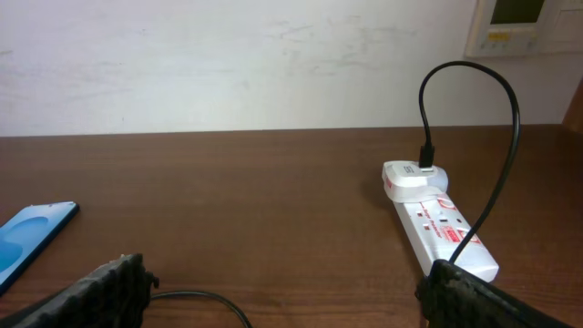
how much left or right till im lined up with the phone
Approximately 31.7 cm left.

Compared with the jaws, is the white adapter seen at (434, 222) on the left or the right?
Confirmed: right.

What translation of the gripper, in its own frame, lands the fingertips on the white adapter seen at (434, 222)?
It's 16.0 cm right, 12.5 cm down and 20.0 cm forward.

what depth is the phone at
35.9 cm or so.

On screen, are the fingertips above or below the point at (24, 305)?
The fingertips appear above the point at (24, 305) in the frame.

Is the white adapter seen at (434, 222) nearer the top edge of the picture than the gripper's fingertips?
Yes.

